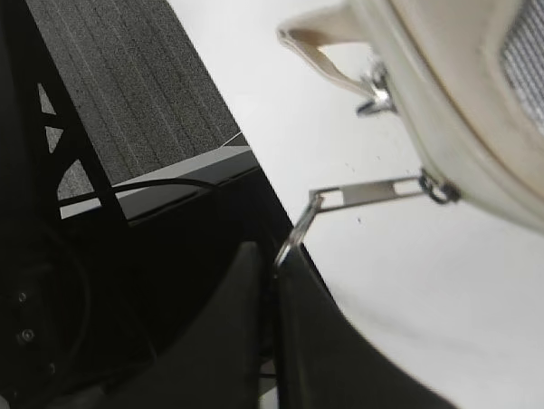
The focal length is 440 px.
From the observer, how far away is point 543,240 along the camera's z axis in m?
0.201

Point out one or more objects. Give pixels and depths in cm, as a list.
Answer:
- zipper (370, 193): 23.5 cm

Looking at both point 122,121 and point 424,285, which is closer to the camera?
point 424,285

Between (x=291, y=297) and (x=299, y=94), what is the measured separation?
0.590ft

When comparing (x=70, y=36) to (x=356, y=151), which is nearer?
(x=356, y=151)

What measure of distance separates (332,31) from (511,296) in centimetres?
16.1

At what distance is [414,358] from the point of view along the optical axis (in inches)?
9.05

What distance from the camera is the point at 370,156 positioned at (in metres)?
0.234

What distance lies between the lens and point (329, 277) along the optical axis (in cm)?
24.9

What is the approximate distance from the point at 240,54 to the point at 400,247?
0.477ft

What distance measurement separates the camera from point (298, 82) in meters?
0.251

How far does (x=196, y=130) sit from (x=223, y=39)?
39.41 inches

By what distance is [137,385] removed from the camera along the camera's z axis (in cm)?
6.5

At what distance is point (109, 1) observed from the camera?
136.0 centimetres

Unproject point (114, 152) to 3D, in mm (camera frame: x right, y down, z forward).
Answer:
(-497, -163, 1405)

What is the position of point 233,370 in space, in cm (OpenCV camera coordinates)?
(-0.6, 2.5, 6.8)

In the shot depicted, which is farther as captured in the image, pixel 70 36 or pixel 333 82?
pixel 70 36

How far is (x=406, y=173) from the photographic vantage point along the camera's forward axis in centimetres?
22.6
